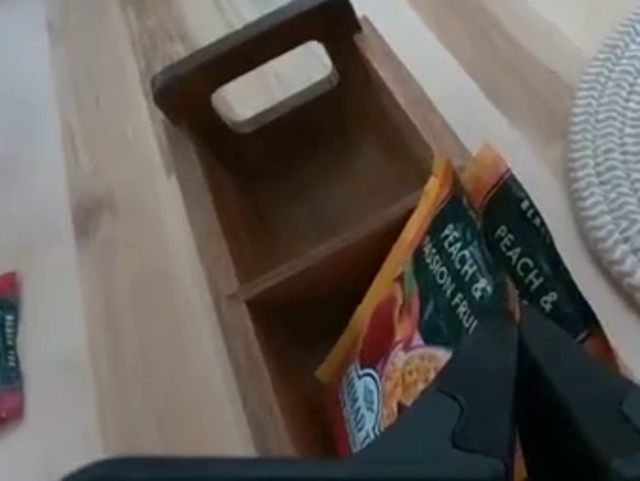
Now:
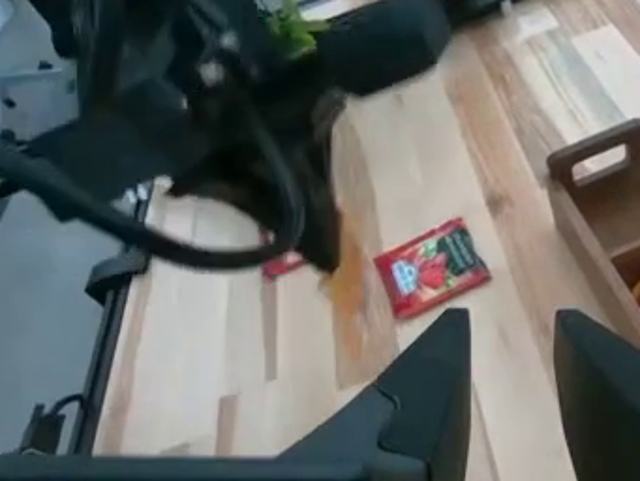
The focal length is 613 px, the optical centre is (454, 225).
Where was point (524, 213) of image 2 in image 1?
[135, 229]
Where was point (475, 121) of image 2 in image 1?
[82, 68]
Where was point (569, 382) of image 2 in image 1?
on the gripper
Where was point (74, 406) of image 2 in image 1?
out of view
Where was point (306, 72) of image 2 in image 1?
moved
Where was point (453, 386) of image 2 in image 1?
on the gripper
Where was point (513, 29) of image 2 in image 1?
out of view
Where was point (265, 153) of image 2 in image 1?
out of view
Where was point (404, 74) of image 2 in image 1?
moved
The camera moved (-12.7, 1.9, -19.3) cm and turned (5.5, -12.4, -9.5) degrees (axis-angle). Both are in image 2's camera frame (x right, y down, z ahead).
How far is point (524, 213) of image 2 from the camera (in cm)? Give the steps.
In image 1: (135, 229)
Lens distortion: small
With the camera's turn undone = (135, 229) rotated by (-5.5, 12.4, 9.5) degrees = (287, 247)
Shift in x = 287 − 524 = -237 px
Pixels from centre = 287 − 454 = -167 px
Depth = (focal length × move right − pixels from centre × move ahead) ÷ shift = (613 × (-12.7) − (-167) × (-19.3)) ÷ (-237) = (-7785.1 − 3223.1) ÷ (-237) = -11008.2 ÷ (-237) = 46.4 cm
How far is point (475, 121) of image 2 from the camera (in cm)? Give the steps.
In image 1: (82, 68)
Lens distortion: small
With the camera's turn undone = (82, 68) rotated by (-5.5, 12.4, 9.5) degrees = (272, 99)
Shift in x = 272 − 475 = -203 px
Pixels from centre = 272 − 454 = -182 px
Depth = (focal length × move right − pixels from centre × move ahead) ÷ shift = (613 × (-12.7) − (-182) × (-19.3)) ÷ (-203) = (-7785.1 − 3512.6) ÷ (-203) = -11297.7 ÷ (-203) = 55.7 cm
